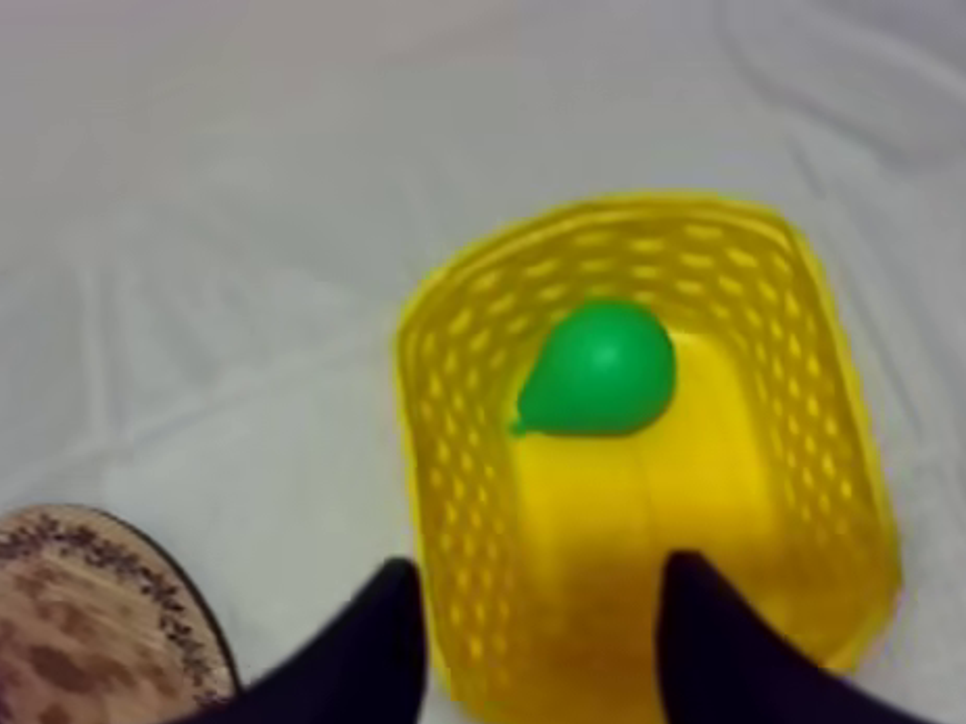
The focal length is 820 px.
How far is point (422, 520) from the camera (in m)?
0.306
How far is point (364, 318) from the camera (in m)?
0.449
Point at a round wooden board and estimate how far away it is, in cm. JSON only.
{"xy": [101, 641], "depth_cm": 40.6}
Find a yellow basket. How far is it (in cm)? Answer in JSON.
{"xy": [743, 483], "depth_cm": 39.3}
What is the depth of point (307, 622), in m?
0.398
